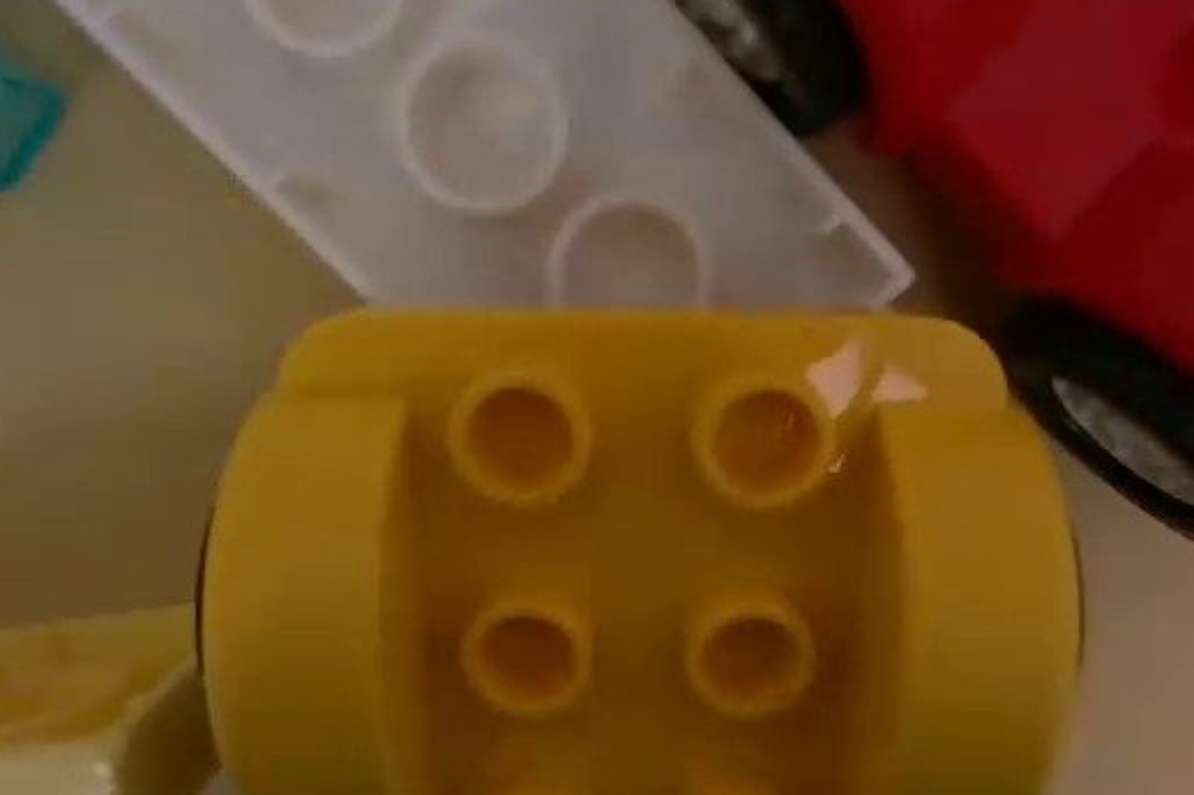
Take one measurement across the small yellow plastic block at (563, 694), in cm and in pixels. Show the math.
Actual size ≈ 5.9 cm
Edge pixels: (208, 694), (1070, 694)
Size in the image = 1070 - 208 = 862 px
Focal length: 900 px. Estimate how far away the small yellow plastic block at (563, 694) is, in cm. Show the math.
Distance from the camera = focal length × actual size / size in the image = 900 × 5.9 / 862 = 6.2 cm
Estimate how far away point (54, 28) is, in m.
0.080
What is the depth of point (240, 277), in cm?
8.5
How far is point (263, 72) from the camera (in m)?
0.069
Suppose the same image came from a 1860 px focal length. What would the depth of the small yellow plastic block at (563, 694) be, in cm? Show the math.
Distance from the camera = focal length × actual size / size in the image = 1860 × 5.9 / 862 = 12.7 cm
